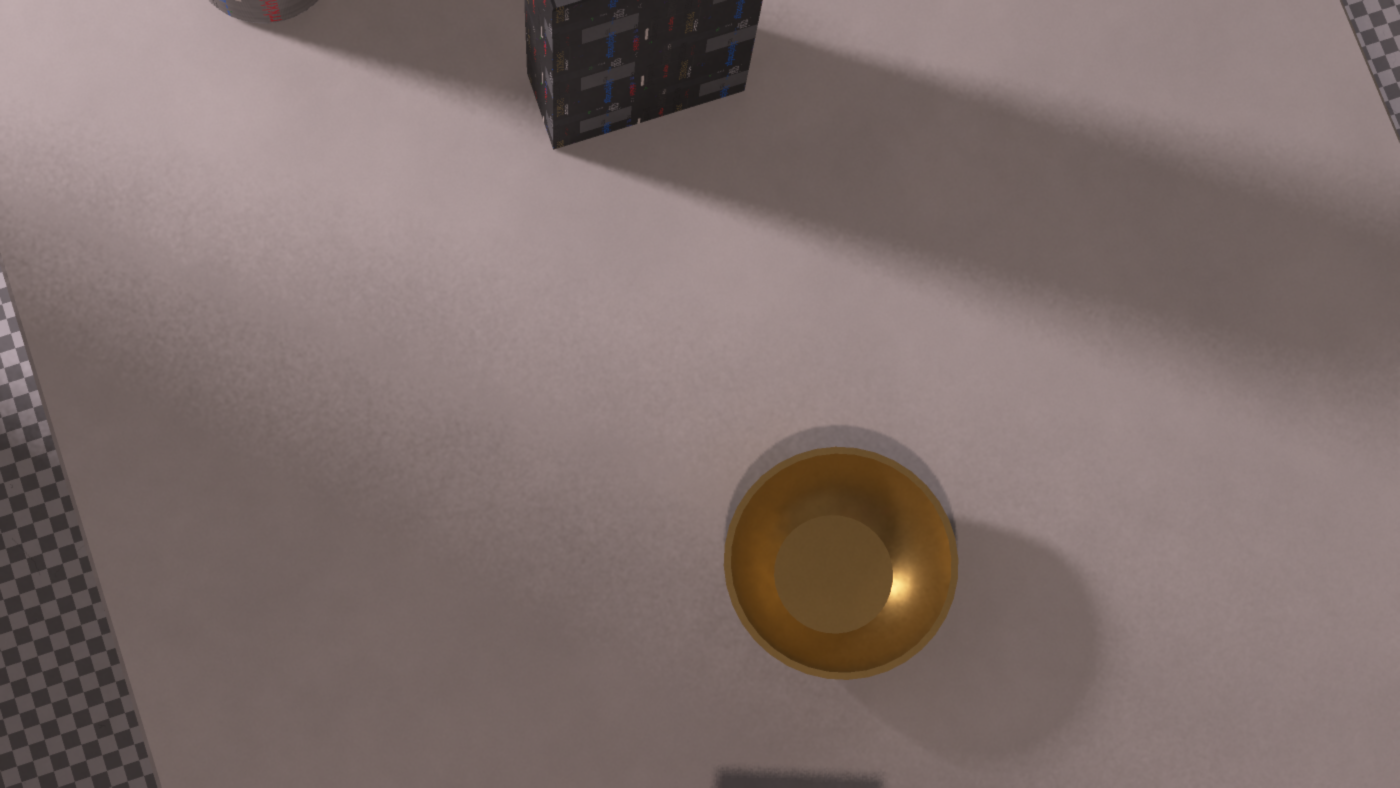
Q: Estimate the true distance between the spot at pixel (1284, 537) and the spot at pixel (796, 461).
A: Approximately 0.222 meters.
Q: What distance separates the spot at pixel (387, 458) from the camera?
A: The depth is 1.135 meters.
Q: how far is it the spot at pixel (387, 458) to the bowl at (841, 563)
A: My estimate is 0.202 meters.
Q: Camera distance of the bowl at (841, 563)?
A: Depth: 1.131 meters.
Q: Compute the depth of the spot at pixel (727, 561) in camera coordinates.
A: About 1.096 meters.
